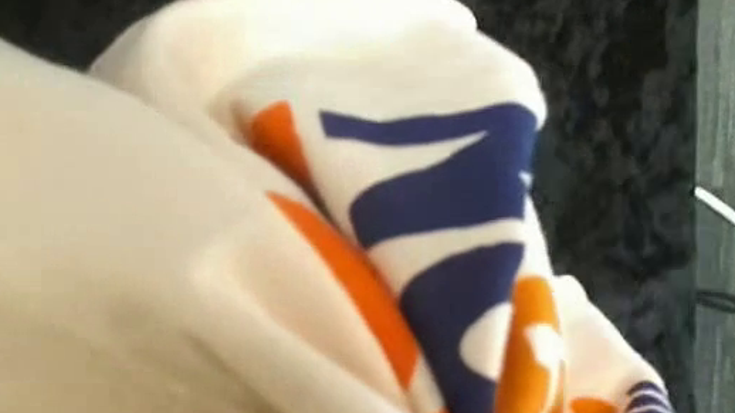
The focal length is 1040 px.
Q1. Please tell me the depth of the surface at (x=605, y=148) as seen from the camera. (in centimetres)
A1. 42.9 centimetres.

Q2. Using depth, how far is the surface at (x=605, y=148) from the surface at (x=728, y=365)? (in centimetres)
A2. 145.7 centimetres.

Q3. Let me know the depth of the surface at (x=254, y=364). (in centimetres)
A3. 12.6 centimetres.

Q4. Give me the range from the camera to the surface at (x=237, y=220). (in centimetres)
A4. 13.2 centimetres.

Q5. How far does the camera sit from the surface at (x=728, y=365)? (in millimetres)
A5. 1771 millimetres.

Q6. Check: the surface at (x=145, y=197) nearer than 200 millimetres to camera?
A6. Yes.

